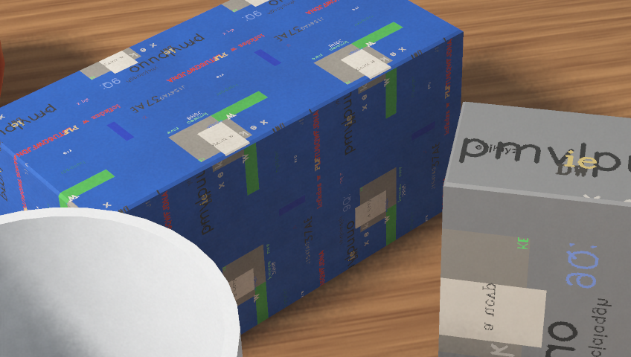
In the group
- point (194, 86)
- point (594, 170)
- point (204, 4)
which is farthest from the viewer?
point (204, 4)

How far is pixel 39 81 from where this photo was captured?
0.564 m

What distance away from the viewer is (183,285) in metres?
0.321

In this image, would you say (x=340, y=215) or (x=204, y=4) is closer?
(x=340, y=215)

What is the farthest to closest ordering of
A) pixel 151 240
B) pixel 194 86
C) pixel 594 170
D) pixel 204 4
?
pixel 204 4, pixel 194 86, pixel 594 170, pixel 151 240

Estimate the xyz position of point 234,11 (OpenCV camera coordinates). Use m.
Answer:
(-0.026, -0.053, 0.468)

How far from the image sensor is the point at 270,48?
1.480 feet

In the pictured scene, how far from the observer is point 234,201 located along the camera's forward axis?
16.61 inches

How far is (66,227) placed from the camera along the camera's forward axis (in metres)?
0.325

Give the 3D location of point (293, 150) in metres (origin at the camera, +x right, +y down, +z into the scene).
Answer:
(-0.006, -0.008, 0.429)

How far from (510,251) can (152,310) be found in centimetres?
10.7

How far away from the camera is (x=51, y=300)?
1.110ft

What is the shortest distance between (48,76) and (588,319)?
25.3 cm

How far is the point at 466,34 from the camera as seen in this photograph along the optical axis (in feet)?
1.903

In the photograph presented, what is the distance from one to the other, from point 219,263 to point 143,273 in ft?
0.339

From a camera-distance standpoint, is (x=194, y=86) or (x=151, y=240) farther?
(x=194, y=86)

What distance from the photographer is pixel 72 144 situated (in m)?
0.417

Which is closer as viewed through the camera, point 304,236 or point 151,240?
point 151,240

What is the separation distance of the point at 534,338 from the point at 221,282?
136 mm

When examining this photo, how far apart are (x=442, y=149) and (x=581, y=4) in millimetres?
146

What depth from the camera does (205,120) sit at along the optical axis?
423 millimetres

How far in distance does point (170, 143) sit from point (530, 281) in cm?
10.7

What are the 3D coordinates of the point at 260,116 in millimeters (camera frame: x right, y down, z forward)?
(-16, -18, 424)
